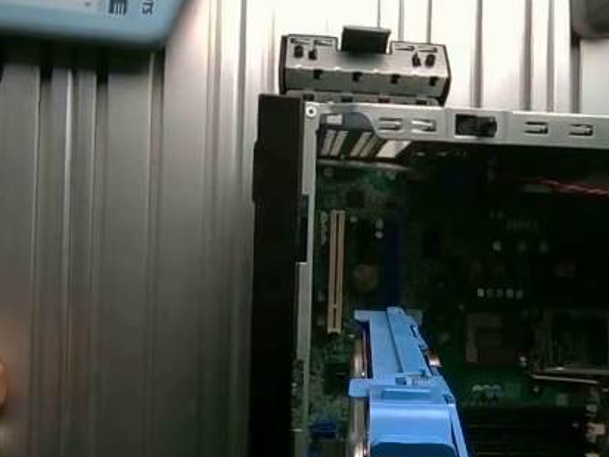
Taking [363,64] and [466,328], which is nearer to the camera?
[363,64]

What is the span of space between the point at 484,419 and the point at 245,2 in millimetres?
357

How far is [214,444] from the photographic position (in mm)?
433

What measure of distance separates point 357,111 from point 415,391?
0.164 m

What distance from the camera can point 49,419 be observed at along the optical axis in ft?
1.421

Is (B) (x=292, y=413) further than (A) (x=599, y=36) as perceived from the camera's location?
No

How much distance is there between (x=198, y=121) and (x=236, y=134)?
3.0 cm

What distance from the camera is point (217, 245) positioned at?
17.23 inches

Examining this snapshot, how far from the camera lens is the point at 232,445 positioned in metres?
0.432

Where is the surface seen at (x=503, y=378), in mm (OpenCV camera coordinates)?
(148, 111, 422)

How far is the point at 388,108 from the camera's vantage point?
0.266 meters

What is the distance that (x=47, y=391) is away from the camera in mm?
434

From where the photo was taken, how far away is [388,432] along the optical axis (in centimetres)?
11.2

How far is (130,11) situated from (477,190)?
0.899 ft

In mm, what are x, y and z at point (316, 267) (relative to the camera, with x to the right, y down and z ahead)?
(9, 28, 418)

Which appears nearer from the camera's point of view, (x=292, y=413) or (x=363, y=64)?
(x=292, y=413)

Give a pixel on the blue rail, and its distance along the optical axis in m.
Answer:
(401,409), 0.119 m

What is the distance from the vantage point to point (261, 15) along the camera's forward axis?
443 mm
